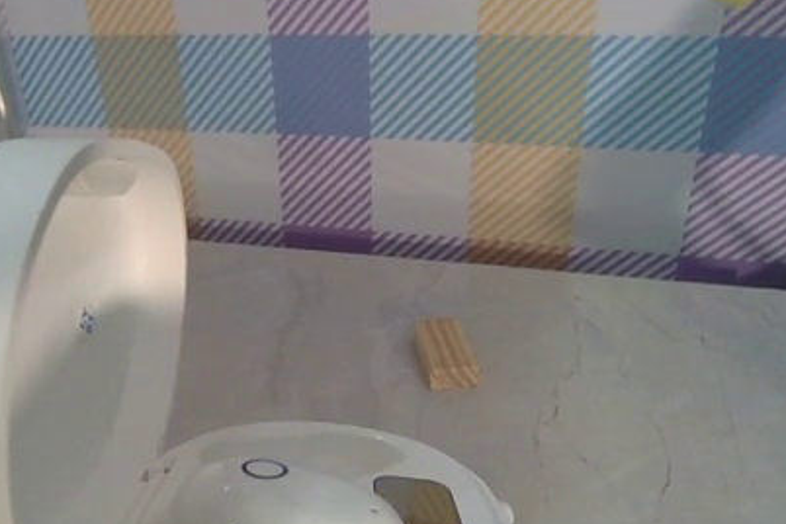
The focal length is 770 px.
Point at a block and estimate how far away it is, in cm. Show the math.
Pixel: (444, 352)
Edge pixels: (419, 363), (470, 346)
Span in pixels = √((470 − 419)² + (363 − 346)²) = 54 px
Physical span ≈ 3.5 cm
Depth = focal length × physical span ÷ span in pixels = 770 × 3.5 ÷ 54 = 49.9 cm
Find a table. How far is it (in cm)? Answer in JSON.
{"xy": [673, 417], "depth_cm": 43.7}
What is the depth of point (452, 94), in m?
0.64
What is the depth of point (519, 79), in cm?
61.5
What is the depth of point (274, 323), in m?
0.55
